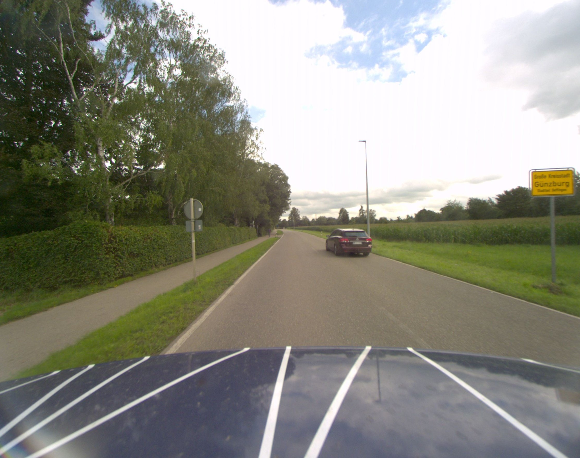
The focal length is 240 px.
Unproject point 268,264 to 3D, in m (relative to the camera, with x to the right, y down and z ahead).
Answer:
(-1.00, 1.61, 10.78)

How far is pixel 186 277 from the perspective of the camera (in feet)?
36.6

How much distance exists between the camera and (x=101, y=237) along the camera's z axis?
928 centimetres

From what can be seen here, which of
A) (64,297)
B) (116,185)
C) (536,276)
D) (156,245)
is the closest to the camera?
(536,276)

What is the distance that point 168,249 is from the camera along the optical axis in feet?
45.4

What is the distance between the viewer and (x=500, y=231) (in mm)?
21543

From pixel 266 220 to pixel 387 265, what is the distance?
4861 cm

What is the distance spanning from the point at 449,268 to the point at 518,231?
1827 cm

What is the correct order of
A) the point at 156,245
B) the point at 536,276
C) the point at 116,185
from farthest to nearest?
the point at 116,185
the point at 156,245
the point at 536,276

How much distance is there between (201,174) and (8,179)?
33.7ft

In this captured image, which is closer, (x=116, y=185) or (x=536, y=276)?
(x=536, y=276)

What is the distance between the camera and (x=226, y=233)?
87.7ft

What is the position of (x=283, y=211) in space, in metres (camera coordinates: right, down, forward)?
(-1.88, -5.30, 70.04)

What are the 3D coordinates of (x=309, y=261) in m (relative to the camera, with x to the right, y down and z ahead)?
(0.91, 1.56, 11.37)

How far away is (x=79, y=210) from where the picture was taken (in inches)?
474

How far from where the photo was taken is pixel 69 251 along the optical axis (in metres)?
8.91

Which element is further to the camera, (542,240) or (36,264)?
(542,240)

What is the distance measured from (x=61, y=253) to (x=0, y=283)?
2.95 meters

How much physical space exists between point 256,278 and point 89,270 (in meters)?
6.63

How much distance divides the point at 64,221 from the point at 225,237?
14.9 metres

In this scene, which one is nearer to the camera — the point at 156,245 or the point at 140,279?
the point at 140,279

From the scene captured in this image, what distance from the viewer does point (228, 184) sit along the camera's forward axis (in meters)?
24.5

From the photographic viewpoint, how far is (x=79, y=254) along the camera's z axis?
9.13m
